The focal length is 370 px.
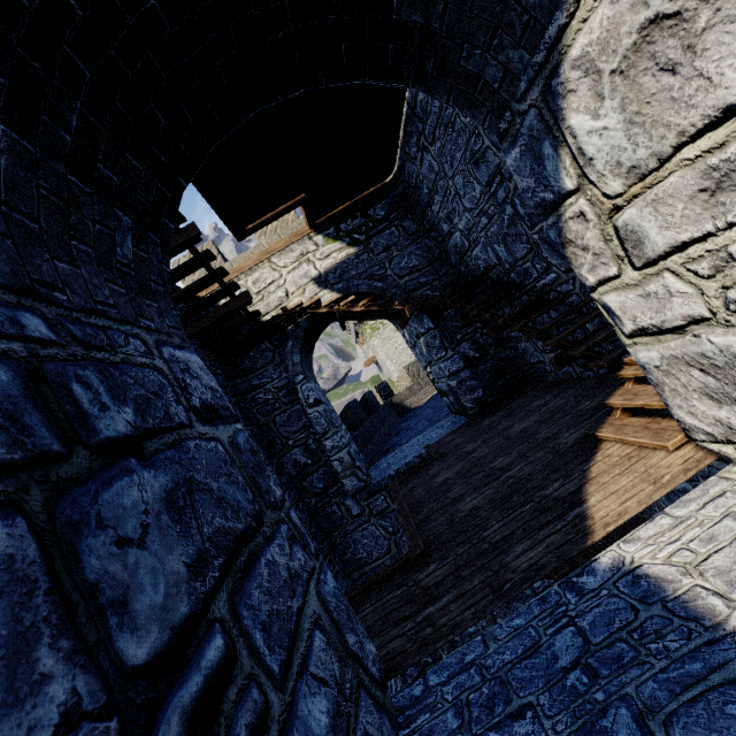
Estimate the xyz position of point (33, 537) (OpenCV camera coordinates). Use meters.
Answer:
(-0.81, 0.41, 0.89)

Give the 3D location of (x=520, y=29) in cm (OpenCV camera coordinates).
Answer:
(88, -195, 212)

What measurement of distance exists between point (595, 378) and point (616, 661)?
5.09 metres

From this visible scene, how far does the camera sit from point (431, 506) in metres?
5.10

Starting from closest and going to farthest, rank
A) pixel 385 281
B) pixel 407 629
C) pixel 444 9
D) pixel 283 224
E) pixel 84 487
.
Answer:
1. pixel 84 487
2. pixel 444 9
3. pixel 407 629
4. pixel 385 281
5. pixel 283 224

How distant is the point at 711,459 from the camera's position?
2770 mm

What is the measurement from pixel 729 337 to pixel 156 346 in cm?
326

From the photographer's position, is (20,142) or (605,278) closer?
(20,142)

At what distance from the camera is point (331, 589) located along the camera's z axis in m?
2.46

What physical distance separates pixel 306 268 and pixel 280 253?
28.9 inches

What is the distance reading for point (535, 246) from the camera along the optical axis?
226 inches

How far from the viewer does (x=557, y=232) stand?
9.24ft

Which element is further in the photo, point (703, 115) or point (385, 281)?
point (385, 281)

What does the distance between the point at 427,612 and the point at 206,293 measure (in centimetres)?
805

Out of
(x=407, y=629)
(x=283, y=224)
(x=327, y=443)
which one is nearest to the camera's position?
(x=407, y=629)

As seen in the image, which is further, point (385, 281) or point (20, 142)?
point (385, 281)

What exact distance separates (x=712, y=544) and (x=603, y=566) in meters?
0.61

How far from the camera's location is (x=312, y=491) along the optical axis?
841 cm

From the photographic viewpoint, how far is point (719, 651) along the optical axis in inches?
64.3

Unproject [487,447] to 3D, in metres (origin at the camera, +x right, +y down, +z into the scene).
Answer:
(1.95, 1.31, 6.04)

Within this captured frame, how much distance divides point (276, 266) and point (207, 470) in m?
7.71

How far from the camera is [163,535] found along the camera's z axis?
1.30 metres

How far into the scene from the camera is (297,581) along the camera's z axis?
6.76ft
